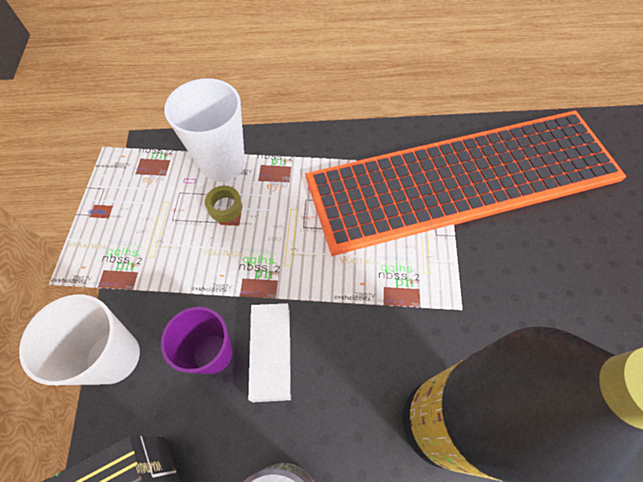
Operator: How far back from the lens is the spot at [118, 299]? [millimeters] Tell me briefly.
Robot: The camera is 494 mm from the spot at [118, 299].
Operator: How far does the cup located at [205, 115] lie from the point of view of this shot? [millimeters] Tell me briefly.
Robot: I'd say 545 mm.
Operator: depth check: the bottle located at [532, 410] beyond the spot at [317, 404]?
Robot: No
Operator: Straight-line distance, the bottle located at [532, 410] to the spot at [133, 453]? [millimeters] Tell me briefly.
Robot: roughly 313 mm
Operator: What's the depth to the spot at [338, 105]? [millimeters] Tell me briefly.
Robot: The camera is 1561 mm from the spot at [338, 105].
